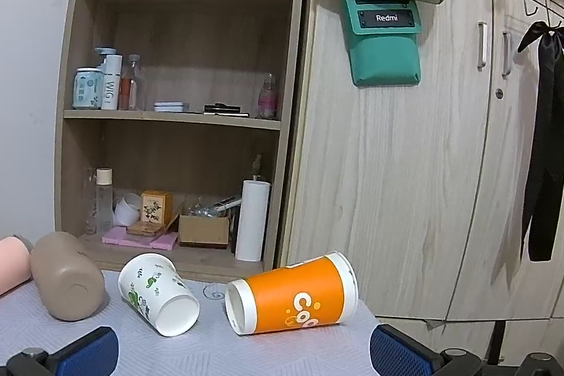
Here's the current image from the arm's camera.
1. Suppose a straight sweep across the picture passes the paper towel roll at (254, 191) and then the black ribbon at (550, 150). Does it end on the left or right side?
right
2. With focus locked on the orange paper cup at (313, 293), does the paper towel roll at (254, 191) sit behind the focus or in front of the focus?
behind the focus
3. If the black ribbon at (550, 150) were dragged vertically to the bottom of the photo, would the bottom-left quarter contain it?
no
